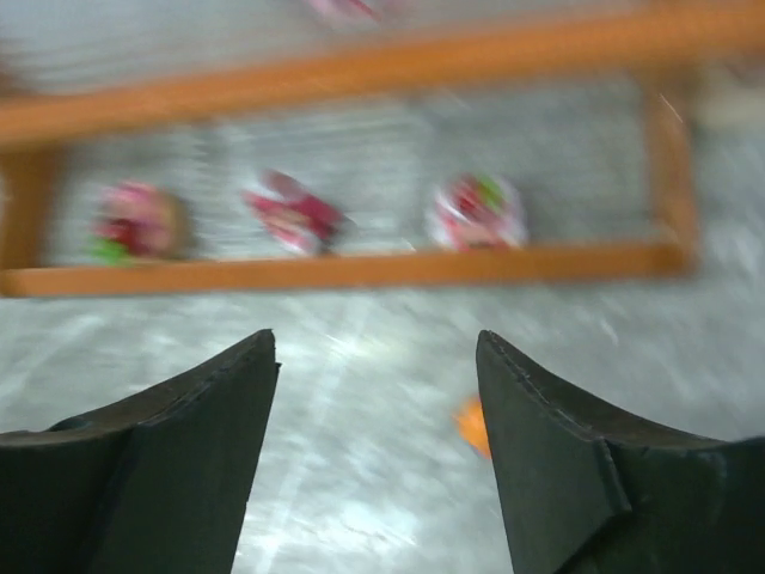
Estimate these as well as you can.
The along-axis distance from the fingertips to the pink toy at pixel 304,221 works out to 14.3 centimeters.
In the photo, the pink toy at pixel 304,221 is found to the left of the gripper.
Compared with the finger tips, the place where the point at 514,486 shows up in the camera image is lower.
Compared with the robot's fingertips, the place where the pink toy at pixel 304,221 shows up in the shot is higher.
